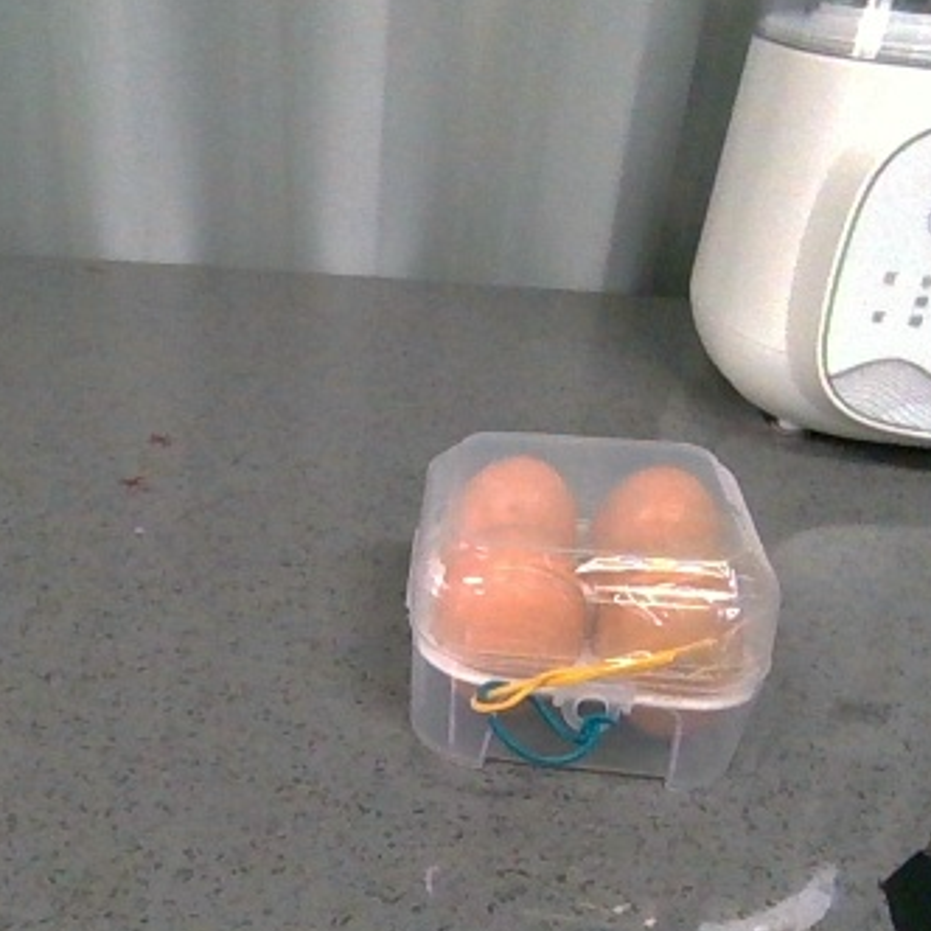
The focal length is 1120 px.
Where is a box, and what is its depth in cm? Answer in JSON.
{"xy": [593, 581], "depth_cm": 30.2}
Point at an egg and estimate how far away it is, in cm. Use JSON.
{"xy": [522, 497], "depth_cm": 34.6}
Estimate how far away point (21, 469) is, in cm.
48.0
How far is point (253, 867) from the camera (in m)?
0.29
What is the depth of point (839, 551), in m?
0.45
